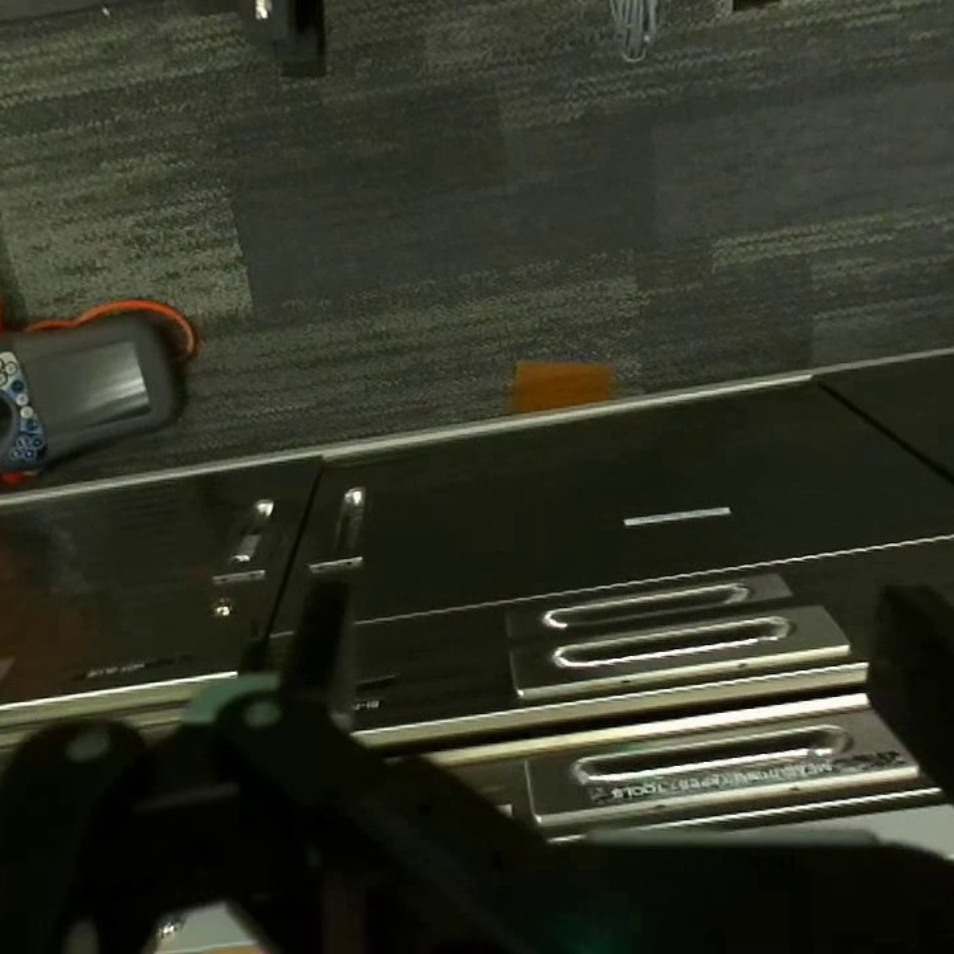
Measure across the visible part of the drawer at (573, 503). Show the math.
Actual size: about 56.9 cm
Edges: (302, 544), (909, 454)
Size in pixels = sqrt((909 - 302)^2 + (544 - 454)^2) = 614 px
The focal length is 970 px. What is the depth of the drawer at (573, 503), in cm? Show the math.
Distance from the camera = focal length * actual size / size in pixels = 970 * 56.9 / 614 = 89.9 cm
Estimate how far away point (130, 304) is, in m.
1.268
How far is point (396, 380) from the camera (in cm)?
130.6
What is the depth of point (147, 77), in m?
1.168
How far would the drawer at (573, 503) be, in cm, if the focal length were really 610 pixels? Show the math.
Distance from the camera = focal length * actual size / size in pixels = 610 * 56.9 / 614 = 56.5 cm
